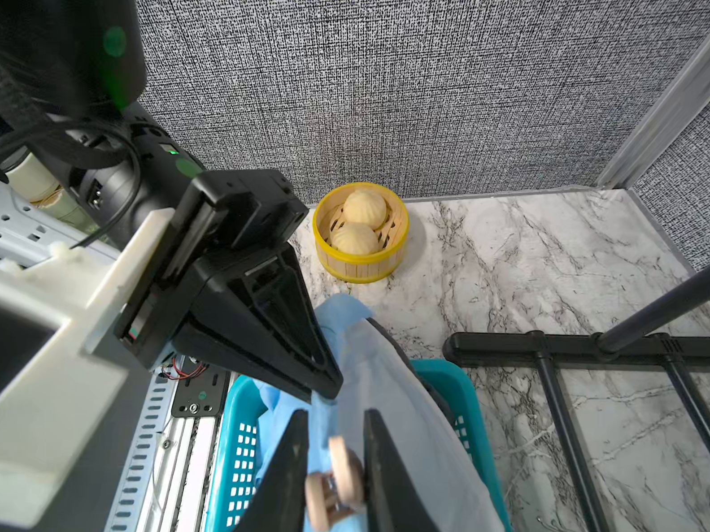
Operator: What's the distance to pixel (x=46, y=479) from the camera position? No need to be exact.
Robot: Looks like 2 inches.
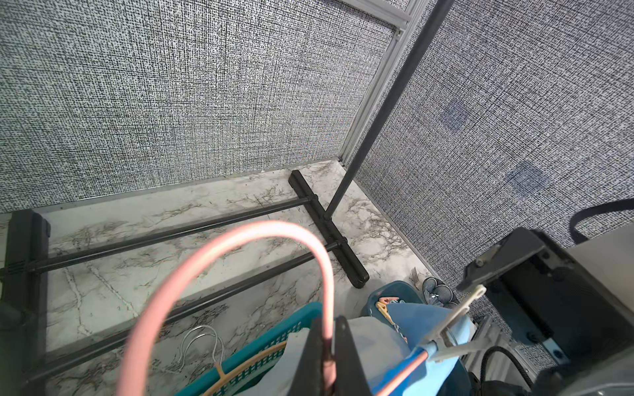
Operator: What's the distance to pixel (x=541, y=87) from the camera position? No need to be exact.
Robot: Looks like 20 inches.
